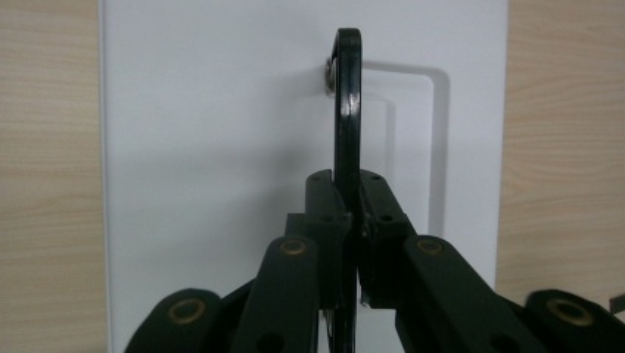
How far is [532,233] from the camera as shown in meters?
0.37

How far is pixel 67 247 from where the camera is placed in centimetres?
24.3

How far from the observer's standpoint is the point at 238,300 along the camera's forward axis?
0.215ft

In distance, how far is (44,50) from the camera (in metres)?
0.23

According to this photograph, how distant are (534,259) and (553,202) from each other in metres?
0.07

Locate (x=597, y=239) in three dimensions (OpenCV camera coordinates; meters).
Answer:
(0.358, 0.078, 0.399)

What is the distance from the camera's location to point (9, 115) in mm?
227

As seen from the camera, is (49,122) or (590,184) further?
(590,184)

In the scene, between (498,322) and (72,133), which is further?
(72,133)

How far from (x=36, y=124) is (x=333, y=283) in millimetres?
265

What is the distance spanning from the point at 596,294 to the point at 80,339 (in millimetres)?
568

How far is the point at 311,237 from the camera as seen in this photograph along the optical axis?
0.08 meters

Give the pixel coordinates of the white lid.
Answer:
[220, 147]

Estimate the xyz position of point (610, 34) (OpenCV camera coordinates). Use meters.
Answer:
(0.350, -0.167, 0.374)

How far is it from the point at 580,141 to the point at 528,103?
0.302 feet

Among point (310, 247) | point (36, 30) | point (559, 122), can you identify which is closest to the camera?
point (310, 247)

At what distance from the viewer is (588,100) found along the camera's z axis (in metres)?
0.38

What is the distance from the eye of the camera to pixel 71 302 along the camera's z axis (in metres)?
0.25
